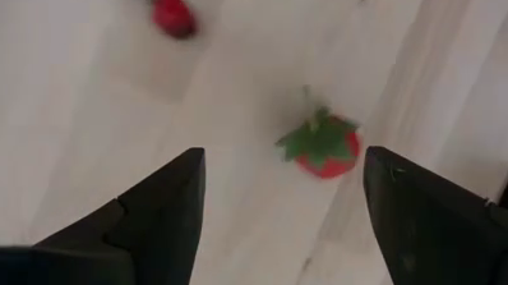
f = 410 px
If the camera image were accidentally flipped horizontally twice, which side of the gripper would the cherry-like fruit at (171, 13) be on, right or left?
left
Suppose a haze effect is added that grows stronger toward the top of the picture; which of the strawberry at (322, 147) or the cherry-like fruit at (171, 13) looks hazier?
the cherry-like fruit
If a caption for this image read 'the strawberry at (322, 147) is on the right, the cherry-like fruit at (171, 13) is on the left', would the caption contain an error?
no
